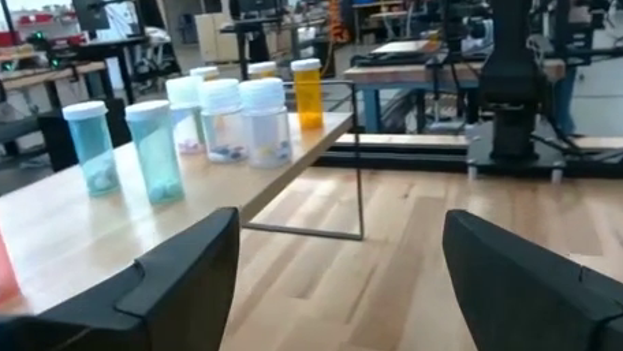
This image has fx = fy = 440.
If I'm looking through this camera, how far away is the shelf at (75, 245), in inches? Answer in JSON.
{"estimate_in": 9.5}
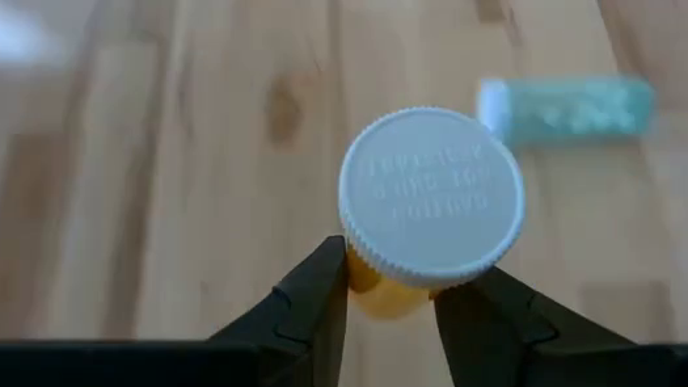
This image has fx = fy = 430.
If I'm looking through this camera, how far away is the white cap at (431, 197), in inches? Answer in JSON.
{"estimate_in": 2.5}
